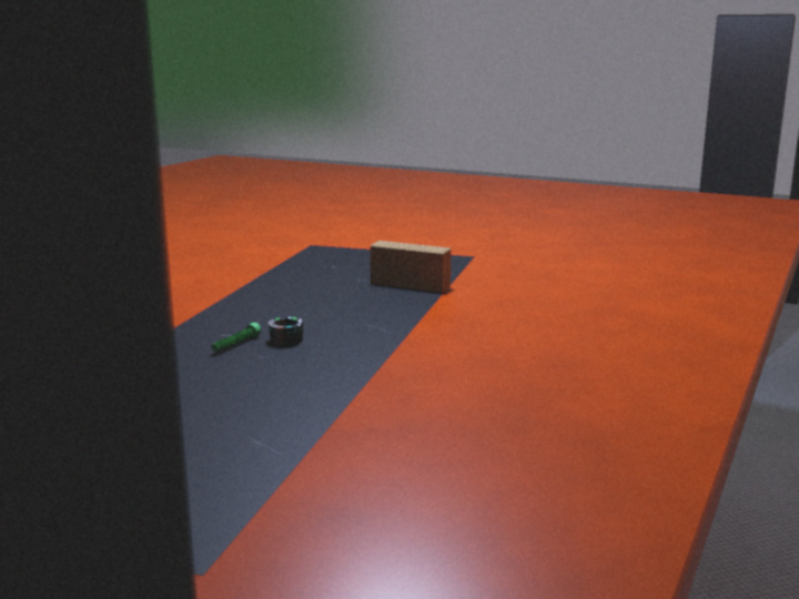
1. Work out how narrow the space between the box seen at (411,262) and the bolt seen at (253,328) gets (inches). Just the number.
7
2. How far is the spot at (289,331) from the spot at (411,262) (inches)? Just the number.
8
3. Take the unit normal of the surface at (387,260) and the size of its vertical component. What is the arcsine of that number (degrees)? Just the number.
0
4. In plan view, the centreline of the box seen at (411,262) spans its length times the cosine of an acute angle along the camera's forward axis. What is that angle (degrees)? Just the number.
65
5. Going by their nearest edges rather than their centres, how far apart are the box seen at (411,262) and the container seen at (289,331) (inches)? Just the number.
7
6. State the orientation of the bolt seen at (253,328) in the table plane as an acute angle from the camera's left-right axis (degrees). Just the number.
60
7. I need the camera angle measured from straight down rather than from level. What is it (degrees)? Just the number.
73
